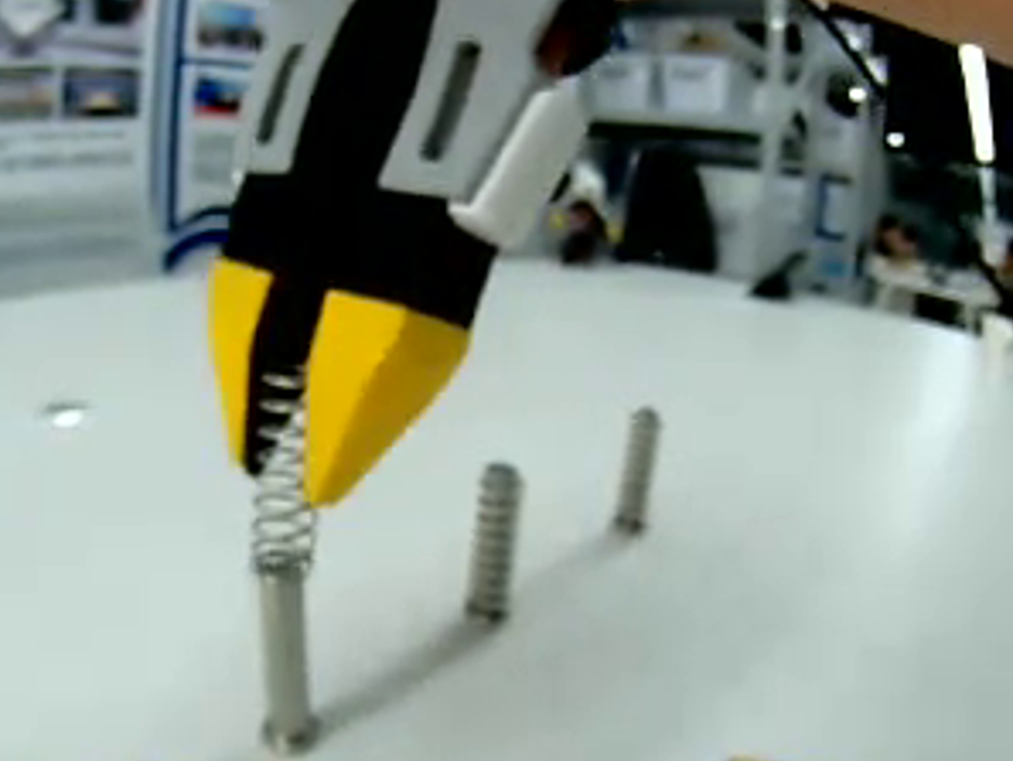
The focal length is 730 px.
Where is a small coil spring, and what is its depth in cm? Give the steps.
Position in the image: (288, 523)
Edge pixels: (284, 373), (284, 571)
Size in the image = 571 - 373 = 198 px
True size: about 4.6 cm
Distance = focal length * true size / size in the image = 730 * 4.6 / 198 = 17.0 cm
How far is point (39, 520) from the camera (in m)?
0.294
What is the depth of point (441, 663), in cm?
22.7
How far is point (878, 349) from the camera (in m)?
0.904
